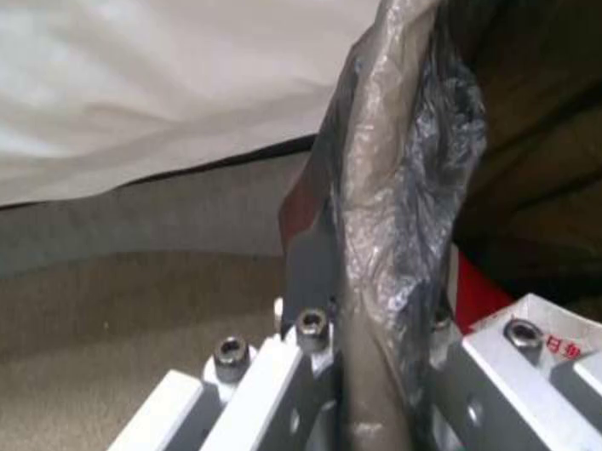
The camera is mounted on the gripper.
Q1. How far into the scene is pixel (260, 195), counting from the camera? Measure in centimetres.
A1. About 53.1 cm

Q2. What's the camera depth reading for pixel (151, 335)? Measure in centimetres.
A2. About 57.7 cm

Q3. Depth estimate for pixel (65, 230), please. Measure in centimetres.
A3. About 58.0 cm

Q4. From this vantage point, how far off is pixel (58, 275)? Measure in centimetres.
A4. About 62.4 cm

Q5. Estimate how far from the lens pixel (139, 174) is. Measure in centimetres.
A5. About 38.4 cm

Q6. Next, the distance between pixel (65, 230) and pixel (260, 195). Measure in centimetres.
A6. About 27.9 cm

